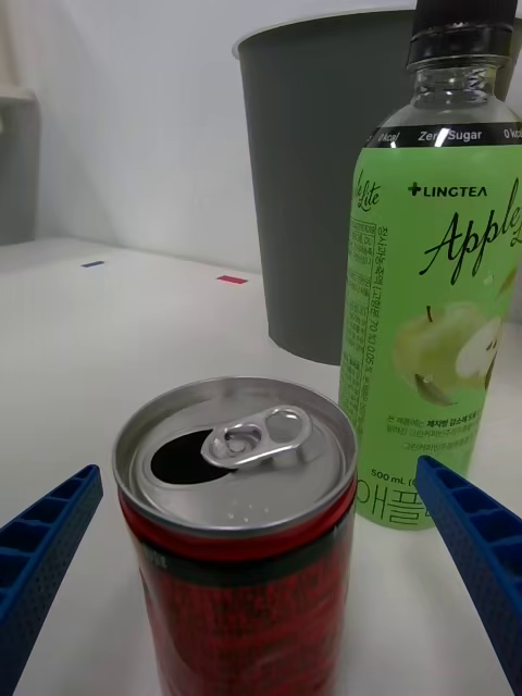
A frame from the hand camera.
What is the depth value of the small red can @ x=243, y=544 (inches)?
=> About 2.8 inches.
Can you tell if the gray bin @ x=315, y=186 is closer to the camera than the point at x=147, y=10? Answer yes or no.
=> Yes.
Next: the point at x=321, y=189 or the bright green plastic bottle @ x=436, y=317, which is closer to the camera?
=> The bright green plastic bottle @ x=436, y=317.
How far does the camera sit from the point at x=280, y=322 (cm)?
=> About 36.5 centimetres.
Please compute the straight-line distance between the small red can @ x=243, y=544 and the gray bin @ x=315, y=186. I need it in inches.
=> About 10.1 inches.
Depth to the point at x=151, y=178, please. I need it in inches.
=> About 26.4 inches.
